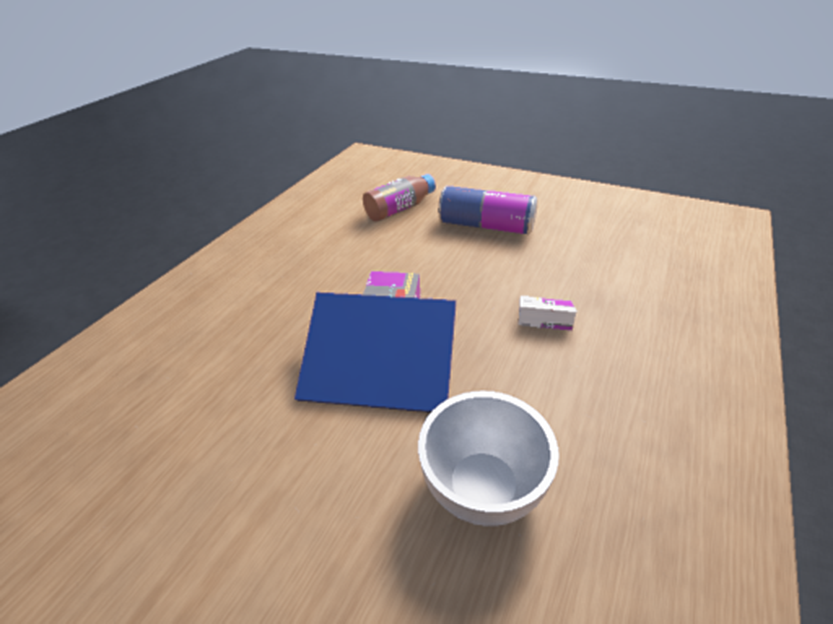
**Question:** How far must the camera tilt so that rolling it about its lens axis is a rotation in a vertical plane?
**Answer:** 41 degrees

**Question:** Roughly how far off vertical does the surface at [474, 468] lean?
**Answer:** 90 degrees

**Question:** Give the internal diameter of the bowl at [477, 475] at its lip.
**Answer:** 4 inches

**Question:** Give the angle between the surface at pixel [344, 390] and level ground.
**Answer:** 26 degrees

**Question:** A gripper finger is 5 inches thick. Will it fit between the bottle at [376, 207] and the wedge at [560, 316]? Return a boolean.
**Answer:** true

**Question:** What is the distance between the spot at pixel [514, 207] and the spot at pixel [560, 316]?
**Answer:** 8 inches

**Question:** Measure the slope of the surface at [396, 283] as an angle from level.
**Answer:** 0 degrees

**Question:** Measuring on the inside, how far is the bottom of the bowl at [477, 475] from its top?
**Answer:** 2 inches

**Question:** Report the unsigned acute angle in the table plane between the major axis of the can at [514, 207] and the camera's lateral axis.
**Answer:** 19 degrees

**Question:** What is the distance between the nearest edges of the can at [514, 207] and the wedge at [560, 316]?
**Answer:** 5 inches

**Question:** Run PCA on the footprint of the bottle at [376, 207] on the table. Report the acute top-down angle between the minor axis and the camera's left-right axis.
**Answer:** 54 degrees

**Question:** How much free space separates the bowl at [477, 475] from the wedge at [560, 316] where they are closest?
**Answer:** 6 inches

